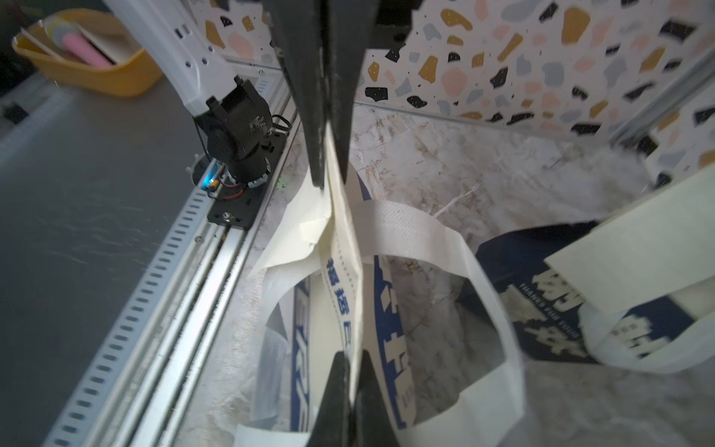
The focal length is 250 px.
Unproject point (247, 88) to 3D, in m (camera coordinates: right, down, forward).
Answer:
(-0.129, -0.152, 0.307)

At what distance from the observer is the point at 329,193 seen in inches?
4.30

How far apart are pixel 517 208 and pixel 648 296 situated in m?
0.29

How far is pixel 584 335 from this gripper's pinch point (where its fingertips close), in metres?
0.27

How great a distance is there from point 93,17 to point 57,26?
0.06m

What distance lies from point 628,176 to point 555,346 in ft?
1.50

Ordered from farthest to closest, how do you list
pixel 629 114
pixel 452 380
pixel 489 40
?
pixel 629 114 → pixel 489 40 → pixel 452 380

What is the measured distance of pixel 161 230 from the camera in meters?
0.39

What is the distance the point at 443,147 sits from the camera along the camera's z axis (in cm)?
50.7

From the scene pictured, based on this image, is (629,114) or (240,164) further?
(629,114)

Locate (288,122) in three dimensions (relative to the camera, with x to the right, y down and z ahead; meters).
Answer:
(-0.128, -0.185, 0.499)

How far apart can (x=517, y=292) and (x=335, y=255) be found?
0.25m

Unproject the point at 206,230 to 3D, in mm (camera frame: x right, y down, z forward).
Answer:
(-227, 12, 390)

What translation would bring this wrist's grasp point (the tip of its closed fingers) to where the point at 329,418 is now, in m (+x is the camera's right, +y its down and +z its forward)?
(-0.006, -0.004, -0.031)

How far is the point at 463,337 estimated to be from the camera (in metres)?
0.34

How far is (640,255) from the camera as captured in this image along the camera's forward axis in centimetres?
17.4

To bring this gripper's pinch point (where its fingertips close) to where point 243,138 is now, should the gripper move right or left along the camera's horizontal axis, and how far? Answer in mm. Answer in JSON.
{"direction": "left", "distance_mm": 139}

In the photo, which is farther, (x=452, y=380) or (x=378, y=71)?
(x=378, y=71)

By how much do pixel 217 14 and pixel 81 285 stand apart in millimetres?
544

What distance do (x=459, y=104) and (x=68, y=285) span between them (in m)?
0.78

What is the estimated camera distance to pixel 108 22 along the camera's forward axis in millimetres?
506

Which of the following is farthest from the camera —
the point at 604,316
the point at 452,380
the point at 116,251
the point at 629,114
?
the point at 629,114

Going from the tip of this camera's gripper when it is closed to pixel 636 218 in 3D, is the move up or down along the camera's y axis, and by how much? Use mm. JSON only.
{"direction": "up", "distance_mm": 53}

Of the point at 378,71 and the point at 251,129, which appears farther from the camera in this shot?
the point at 378,71

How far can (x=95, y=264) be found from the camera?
0.35m

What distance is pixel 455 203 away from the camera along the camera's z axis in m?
0.44

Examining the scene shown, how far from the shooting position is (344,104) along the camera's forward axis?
92 millimetres
